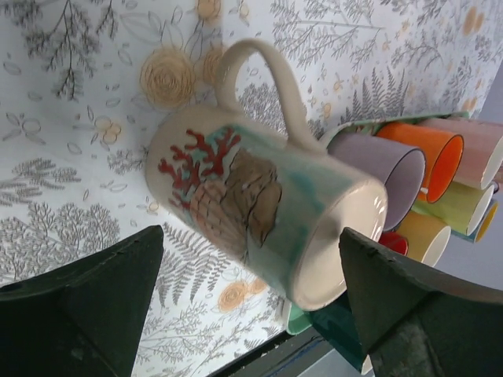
### How far left or right should I steer the arm to line up with the mug at x=264, y=194?
Right by 0.7 centimetres.

### Distance the end effector must still advance to draw even with the mug at x=264, y=194?
1.1 centimetres.

